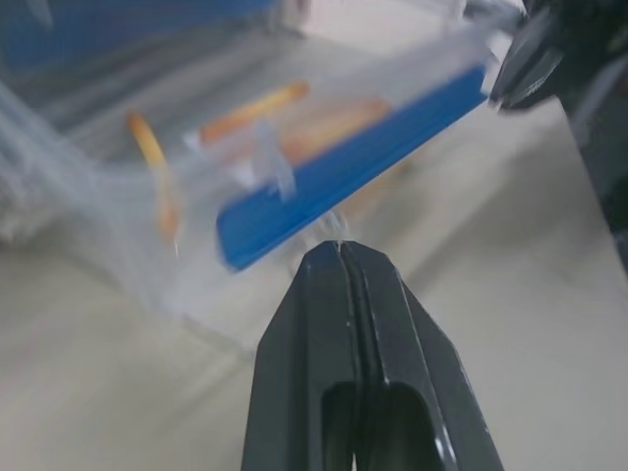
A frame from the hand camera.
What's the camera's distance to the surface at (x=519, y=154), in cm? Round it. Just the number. 28
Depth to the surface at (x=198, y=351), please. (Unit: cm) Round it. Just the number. 17
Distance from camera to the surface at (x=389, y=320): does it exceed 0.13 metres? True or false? false
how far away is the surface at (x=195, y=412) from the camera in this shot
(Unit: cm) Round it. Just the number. 15
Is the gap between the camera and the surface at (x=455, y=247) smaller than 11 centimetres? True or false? false
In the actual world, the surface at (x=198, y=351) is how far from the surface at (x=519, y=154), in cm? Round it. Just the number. 24
